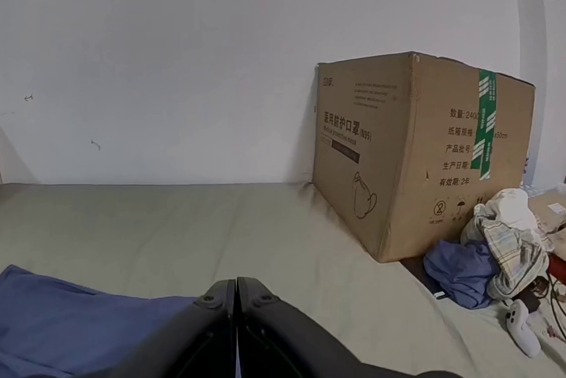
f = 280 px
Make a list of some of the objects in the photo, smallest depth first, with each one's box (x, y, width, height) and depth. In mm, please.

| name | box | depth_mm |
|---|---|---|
| blue crumpled cloth | [423, 241, 77, 68] | 457 |
| large cardboard box | [313, 52, 222, 210] | 544 |

